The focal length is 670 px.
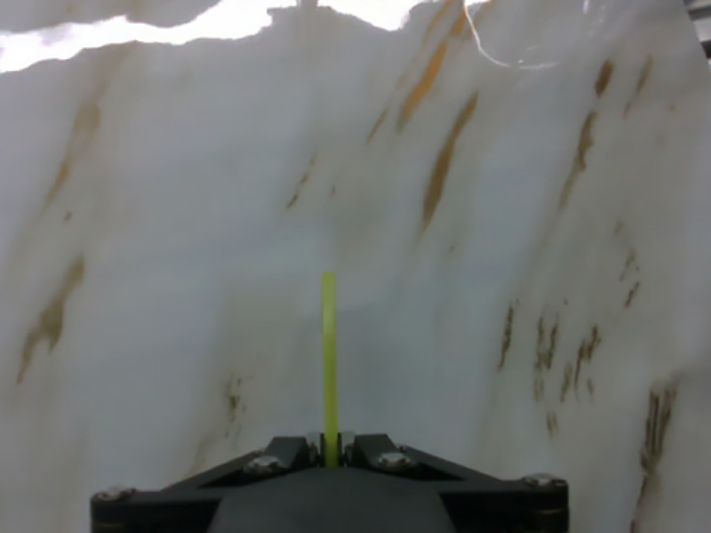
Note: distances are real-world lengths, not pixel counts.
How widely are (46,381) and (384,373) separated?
5.43 inches

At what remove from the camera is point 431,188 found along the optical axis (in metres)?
0.31

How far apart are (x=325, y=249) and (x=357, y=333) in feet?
0.13

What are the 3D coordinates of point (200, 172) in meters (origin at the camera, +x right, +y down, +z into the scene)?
(-0.068, -0.041, 0.292)

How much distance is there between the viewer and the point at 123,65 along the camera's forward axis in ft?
0.97

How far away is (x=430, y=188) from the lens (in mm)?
306

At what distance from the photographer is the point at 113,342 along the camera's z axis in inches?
10.80

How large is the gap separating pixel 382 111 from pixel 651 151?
0.431ft

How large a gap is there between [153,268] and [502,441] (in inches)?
6.56

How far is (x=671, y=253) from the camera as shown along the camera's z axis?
0.32m

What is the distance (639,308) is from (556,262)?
4.3cm

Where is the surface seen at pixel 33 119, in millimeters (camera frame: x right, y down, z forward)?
(-139, -63, 286)

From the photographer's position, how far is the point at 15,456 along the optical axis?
262 mm

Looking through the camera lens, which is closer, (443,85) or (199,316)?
(199,316)

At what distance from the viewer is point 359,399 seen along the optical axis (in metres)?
0.28

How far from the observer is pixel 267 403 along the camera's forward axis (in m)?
0.28

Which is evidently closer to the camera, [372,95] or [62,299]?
[62,299]

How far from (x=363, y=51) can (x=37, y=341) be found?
0.630ft

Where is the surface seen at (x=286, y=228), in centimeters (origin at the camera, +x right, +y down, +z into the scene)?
(-3.0, -1.7, 29.3)

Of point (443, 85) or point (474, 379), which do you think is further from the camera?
point (443, 85)

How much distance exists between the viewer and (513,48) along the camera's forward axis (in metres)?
0.33
